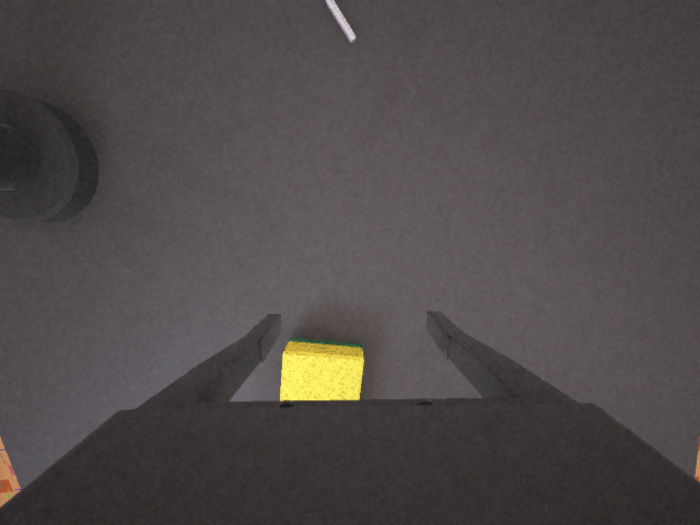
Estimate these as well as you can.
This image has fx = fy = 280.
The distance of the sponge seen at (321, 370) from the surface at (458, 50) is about 26.1 cm.
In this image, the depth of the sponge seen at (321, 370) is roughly 22.1 cm.
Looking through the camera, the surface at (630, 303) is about 24.3 cm away.
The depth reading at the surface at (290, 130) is 21.4 cm.
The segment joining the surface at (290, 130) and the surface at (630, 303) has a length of 31.9 cm.
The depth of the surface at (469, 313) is 24.2 cm.
